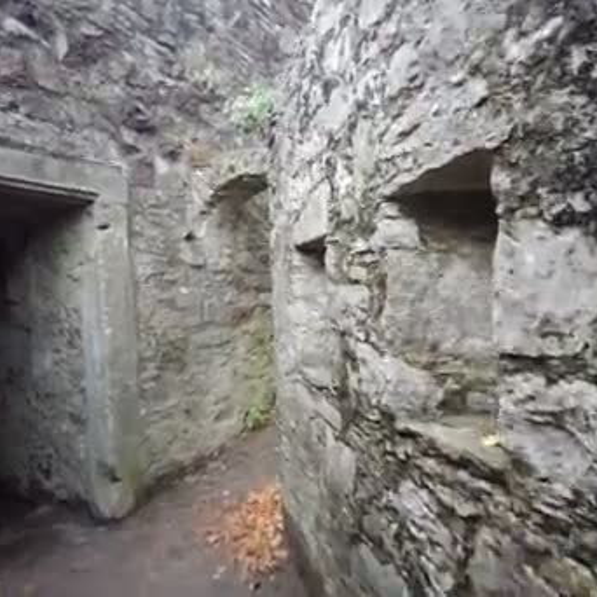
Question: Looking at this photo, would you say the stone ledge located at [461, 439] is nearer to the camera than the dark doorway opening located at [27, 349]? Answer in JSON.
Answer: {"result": true}

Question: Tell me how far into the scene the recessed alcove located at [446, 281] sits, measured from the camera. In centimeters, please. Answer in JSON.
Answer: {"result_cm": 158}

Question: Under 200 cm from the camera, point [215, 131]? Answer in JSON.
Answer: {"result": false}

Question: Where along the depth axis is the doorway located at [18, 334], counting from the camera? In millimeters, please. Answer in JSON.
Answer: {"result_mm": 3561}

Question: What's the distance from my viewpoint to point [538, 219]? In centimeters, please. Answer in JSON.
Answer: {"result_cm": 115}

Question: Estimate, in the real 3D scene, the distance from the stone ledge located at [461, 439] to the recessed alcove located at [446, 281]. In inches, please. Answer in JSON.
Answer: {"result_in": 15}

